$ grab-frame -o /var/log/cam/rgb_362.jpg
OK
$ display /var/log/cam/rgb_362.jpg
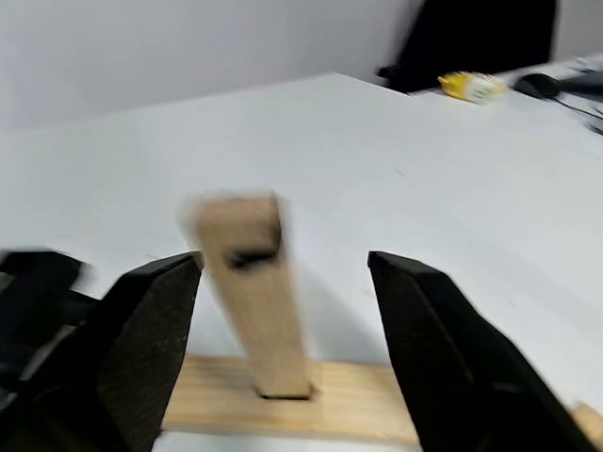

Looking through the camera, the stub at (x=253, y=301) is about 11.1 centimetres away.
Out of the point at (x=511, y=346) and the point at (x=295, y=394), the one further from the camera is the point at (x=295, y=394).
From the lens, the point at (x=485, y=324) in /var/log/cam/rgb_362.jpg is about 6.1 centimetres away.
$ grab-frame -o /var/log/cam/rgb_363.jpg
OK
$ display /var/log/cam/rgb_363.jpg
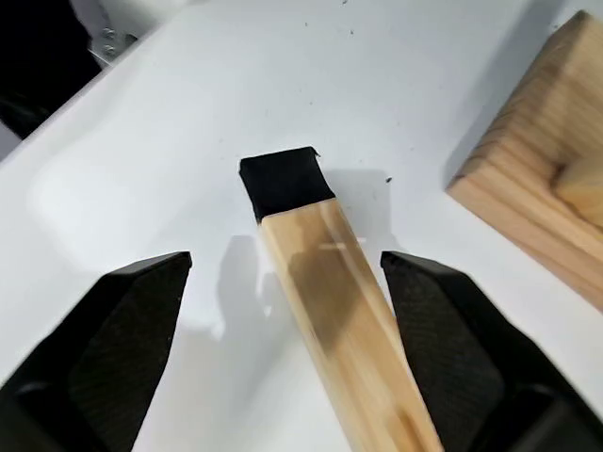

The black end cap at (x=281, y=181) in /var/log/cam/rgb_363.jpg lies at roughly 14.8 centimetres from the camera.
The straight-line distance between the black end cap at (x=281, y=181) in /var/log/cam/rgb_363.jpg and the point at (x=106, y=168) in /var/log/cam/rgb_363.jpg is 8.6 centimetres.
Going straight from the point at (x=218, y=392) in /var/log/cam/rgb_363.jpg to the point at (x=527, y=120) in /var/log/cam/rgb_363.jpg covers 19.6 centimetres.
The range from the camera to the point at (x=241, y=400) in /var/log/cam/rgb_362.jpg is 16.5 centimetres.
